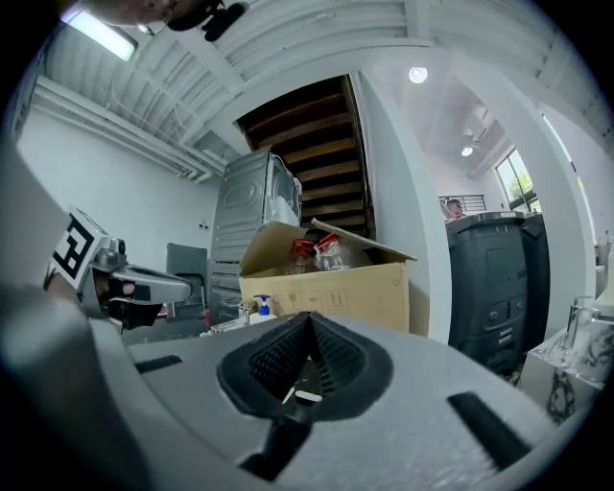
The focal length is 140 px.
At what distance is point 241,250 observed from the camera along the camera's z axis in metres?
0.848

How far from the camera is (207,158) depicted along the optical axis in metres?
1.652

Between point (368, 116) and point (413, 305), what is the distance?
1.618 metres

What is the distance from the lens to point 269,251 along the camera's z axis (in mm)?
613

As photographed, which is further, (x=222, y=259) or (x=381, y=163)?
(x=381, y=163)

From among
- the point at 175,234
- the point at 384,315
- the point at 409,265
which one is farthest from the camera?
the point at 175,234

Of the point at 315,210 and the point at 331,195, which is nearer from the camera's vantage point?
the point at 331,195

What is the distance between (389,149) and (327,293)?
0.959 metres

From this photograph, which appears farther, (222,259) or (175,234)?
(175,234)

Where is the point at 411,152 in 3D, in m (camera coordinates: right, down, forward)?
(0.475, -0.412, 0.521)

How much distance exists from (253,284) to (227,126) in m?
1.857

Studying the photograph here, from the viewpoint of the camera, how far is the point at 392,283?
0.933 ft

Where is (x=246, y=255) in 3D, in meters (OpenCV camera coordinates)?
(-0.218, 0.047, 0.481)

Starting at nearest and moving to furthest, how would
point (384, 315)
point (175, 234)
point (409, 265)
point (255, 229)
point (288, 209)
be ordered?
point (384, 315)
point (409, 265)
point (255, 229)
point (288, 209)
point (175, 234)

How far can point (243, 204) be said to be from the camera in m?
0.910

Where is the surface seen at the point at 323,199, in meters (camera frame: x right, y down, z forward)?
(0.225, -0.613, 2.045)

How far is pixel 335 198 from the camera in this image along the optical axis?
198.3cm

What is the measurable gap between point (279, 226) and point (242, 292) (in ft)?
0.940

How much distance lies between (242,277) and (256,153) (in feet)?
3.064

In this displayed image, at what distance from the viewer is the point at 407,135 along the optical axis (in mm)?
535

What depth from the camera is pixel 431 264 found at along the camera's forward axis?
1.451 ft

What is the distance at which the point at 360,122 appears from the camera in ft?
4.614

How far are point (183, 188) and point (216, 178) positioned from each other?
0.741 m
